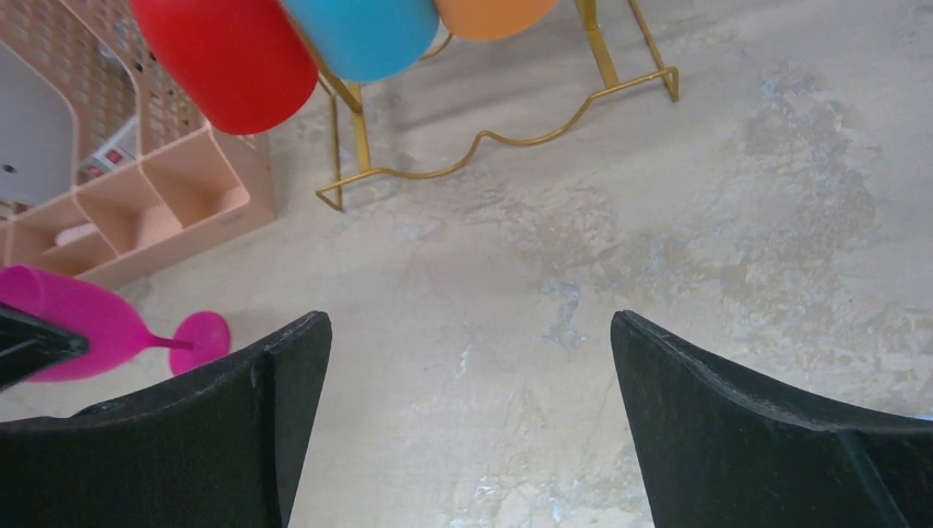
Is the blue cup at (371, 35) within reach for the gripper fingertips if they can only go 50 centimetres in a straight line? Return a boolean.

true

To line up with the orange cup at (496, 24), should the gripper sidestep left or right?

right

